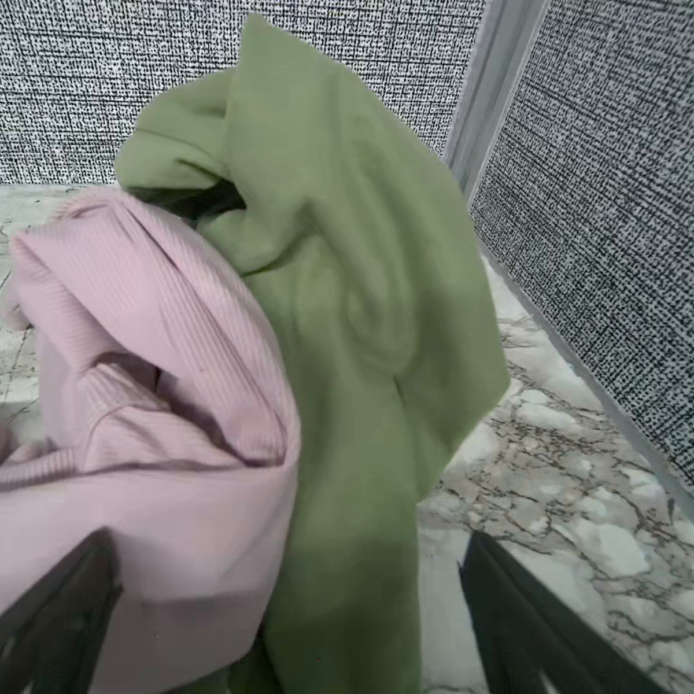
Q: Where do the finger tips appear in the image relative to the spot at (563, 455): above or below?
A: below
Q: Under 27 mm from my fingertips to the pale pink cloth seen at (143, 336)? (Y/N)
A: N
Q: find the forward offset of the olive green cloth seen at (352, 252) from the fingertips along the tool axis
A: 47 mm
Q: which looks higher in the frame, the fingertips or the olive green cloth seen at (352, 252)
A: the olive green cloth seen at (352, 252)
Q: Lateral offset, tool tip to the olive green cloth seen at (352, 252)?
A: right 19 mm
